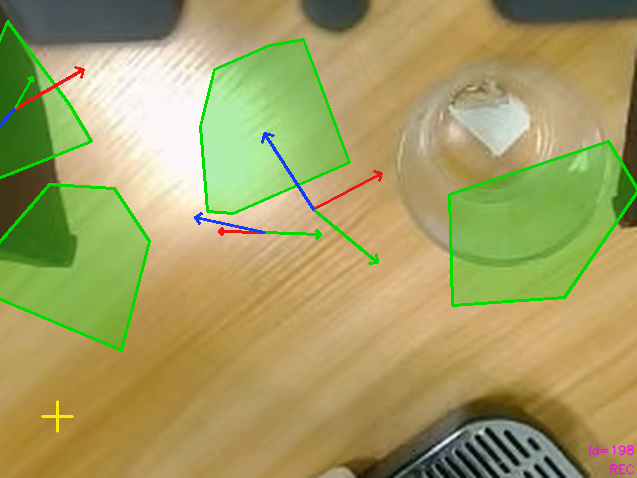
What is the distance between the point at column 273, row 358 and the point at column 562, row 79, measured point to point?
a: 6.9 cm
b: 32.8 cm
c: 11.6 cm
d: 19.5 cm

d: 19.5 cm

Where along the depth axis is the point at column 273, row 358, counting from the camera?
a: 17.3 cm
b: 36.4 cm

b: 36.4 cm

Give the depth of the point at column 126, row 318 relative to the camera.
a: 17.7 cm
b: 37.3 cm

b: 37.3 cm

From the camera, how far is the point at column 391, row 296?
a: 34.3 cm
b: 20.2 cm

a: 34.3 cm

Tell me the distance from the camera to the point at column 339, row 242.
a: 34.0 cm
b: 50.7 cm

a: 34.0 cm

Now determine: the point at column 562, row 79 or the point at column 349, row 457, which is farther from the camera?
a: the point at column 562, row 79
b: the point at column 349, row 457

b: the point at column 349, row 457

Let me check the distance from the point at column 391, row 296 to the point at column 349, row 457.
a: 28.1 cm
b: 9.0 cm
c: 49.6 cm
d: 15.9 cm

b: 9.0 cm

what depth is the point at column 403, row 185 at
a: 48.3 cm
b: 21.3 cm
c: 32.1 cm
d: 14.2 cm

c: 32.1 cm

